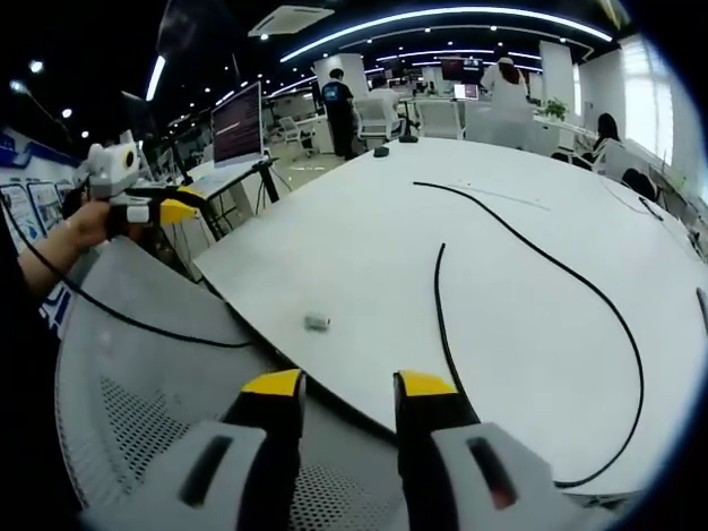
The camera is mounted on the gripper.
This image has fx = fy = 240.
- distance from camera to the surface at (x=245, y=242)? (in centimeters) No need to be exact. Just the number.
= 56
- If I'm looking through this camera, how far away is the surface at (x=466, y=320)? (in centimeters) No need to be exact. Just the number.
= 28
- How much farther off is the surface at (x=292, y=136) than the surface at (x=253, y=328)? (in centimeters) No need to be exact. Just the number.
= 425
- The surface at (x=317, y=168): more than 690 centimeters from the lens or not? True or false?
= False.
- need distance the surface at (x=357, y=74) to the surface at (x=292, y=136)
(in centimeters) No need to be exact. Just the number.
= 208
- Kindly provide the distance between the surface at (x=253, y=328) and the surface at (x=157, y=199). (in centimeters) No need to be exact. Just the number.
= 24
